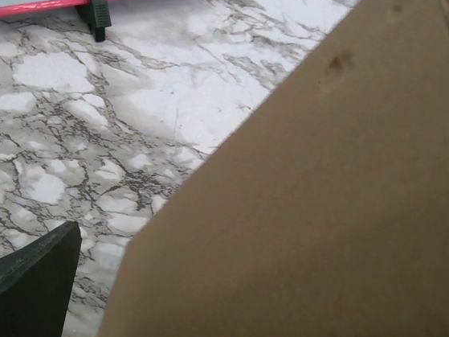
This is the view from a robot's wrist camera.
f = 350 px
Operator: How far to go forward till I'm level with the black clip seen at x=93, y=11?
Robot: The along-axis distance from the fingertips to the black clip seen at x=93, y=11 works out to 0.197 m.
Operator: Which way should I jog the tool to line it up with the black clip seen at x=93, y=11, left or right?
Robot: In this image, the black clip seen at x=93, y=11 sits on the gripper's left.
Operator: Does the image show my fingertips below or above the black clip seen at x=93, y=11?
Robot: In the image, the fingertips are below the black clip seen at x=93, y=11.
